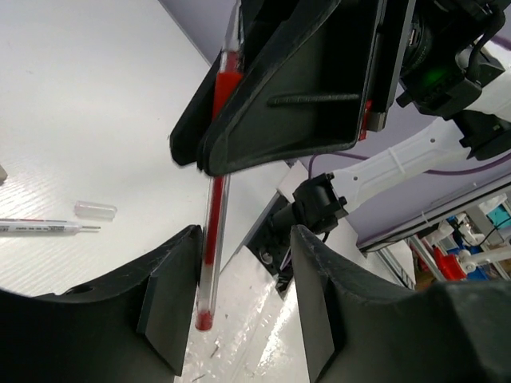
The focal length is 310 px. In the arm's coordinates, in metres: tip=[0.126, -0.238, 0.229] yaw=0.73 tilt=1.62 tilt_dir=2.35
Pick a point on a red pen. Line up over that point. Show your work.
Red pen: pixel (229, 76)
Spot straight below the gripper: (68, 344)
Gap right in the picture: about -0.052 m (measured parallel to the ground, though from here the point appears right of the landing spot)
Gap up in the picture: about 0.013 m
Picture right, in the arm's axes = (cos(yaw), sin(yaw)) = (cos(0.73), sin(0.73)) = (0.745, 0.667)
Picture up, in the arm's axes = (-sin(yaw), cos(yaw)) = (-0.667, 0.745)
Move = gap right * picture right + gap up * picture up = -0.052 * (0.745, 0.667) + 0.013 * (-0.667, 0.745) = (-0.047, -0.025) m
Goal = tip + move = (0.126, -0.238) + (-0.047, -0.025) = (0.079, -0.263) m
Length of the move = sqrt((-0.047)^2 + (-0.025)^2) = 0.053 m
Lined up already (within 0.02 m)? 0.053 >= 0.02, so no
